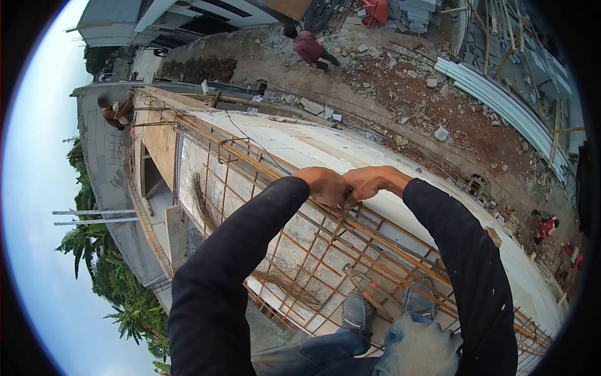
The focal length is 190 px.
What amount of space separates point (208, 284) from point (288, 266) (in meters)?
0.450

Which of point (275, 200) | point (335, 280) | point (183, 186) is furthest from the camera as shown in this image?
point (183, 186)

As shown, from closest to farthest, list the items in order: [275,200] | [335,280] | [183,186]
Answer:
1. [275,200]
2. [335,280]
3. [183,186]

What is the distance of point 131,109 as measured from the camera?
224.2cm

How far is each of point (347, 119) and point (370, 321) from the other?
4199 mm

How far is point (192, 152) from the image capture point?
87.7 centimetres

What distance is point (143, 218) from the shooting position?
79.80 inches

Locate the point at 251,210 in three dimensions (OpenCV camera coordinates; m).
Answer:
(-0.061, 0.027, 0.247)

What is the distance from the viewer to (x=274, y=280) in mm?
640

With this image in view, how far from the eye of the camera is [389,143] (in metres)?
3.693

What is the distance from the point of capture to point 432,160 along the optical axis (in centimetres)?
319.8

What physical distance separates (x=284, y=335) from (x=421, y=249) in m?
3.180

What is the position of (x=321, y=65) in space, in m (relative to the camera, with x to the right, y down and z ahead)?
(0.554, -3.035, 3.960)

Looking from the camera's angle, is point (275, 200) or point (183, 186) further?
point (183, 186)

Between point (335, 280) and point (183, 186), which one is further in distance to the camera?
point (183, 186)

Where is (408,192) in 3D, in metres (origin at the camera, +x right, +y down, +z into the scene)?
(0.184, 0.003, 0.287)

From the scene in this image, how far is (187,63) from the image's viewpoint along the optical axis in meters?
7.135

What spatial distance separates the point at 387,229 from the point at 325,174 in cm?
25.2

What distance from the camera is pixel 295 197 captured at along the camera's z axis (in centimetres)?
27.0

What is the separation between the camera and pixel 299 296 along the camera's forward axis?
597 millimetres

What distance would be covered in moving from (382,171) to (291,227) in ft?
1.147

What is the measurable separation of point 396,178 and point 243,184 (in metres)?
0.535
